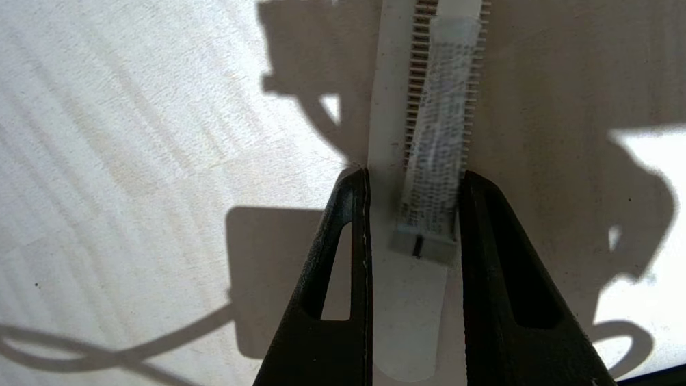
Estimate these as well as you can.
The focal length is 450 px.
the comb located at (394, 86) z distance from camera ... 0.112 m.
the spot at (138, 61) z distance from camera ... 0.120 m.
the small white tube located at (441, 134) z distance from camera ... 0.111 m.
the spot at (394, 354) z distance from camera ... 0.137 m.
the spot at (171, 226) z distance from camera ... 0.135 m.
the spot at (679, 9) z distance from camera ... 0.096 m.
